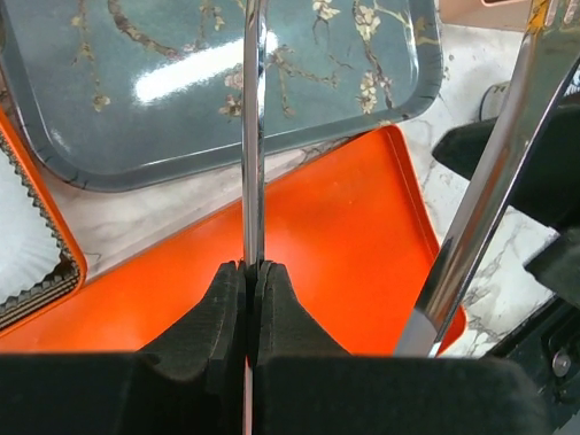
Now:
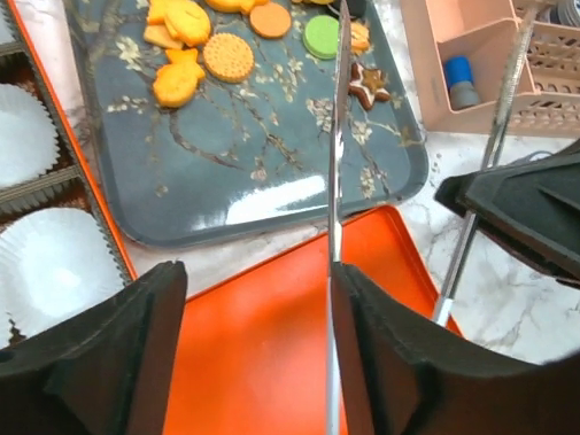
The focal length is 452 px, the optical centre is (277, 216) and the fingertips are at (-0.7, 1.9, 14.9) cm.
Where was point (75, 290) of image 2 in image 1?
out of view
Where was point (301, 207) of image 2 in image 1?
[286, 127]
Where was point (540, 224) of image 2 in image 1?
out of view
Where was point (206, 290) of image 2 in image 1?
[168, 241]
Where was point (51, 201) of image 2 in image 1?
out of view
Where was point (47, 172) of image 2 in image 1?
out of view
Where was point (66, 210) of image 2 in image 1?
out of view
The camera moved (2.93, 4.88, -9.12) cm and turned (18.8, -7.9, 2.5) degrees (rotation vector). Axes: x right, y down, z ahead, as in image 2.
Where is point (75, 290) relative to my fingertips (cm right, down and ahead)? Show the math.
Same point in image 1: out of view, so can't triangulate
Depth ≈ 33.1 cm
Right of the camera = (x − centre x) × depth / focal length = (75 − 277) × 33.1 / 452 = -14.8 cm
Down from the camera = (y − centre y) × depth / focal length = (290 − 216) × 33.1 / 452 = 5.4 cm
From the fingertips = (right, down, depth) − fingertips = (-14.8, 5.4, 33.1) − (-0.7, 1.9, 14.9) = (-14.1, 3.5, 18.2) cm
Would the fingertips close on that exact spot? no
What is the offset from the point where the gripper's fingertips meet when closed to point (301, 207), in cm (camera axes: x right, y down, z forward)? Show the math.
Same point in image 1: (286, 127)
Lens distortion: small
Without the rotation = (286, 127) rotated by (-18.8, 7.9, -2.5) degrees = (348, 275)
Disparity in y = 275 − 207 = 68 px
Pixels from centre = 275 − 216 = 59 px
Depth = (focal length × move down − pixels from centre × move ahead) / disparity = (452 × 4.88 − 59 × (-9.12)) / 68 = (2205.76 − (-538.08)) / 68 = 2743.84 / 68 = 40.4 cm
Right of the camera = (x − centre x) × depth / focal length = (301 − 277) × 40.4 / 452 = 2.1 cm
Down from the camera = (y − centre y) × depth / focal length = (207 − 216) × 40.4 / 452 = -0.8 cm
From the fingertips = (right, down, depth) − fingertips = (2.1, -0.8, 40.4) − (-0.7, 1.9, 14.9) = (2.8, -2.7, 25.5) cm
Would the fingertips close on that exact spot? no
